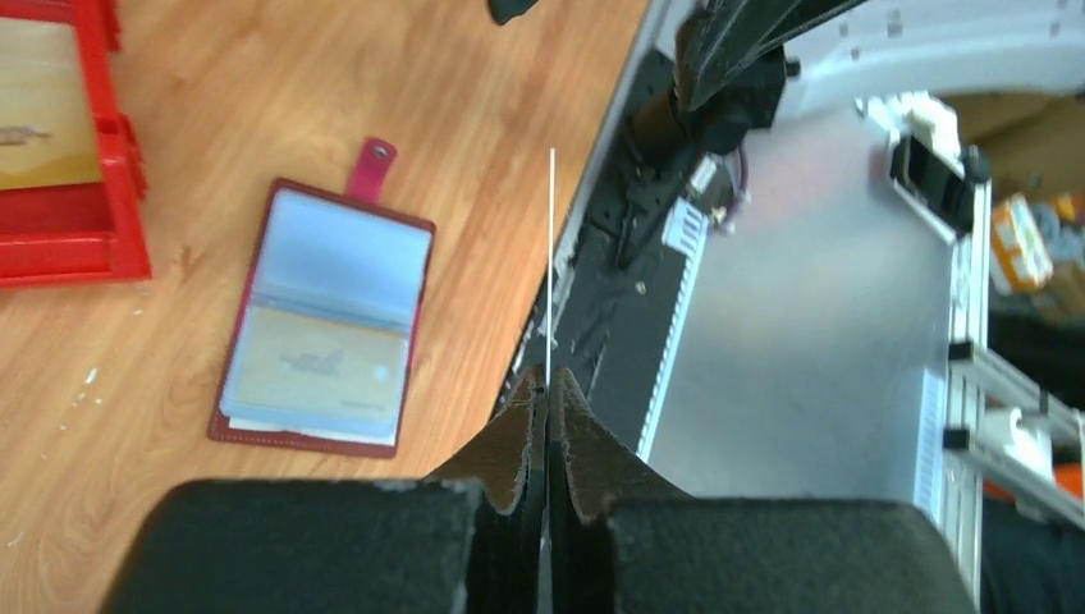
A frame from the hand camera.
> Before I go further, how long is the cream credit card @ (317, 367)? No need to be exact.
9 centimeters
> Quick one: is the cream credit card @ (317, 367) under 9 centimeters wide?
yep
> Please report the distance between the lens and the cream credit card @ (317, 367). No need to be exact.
32 centimeters
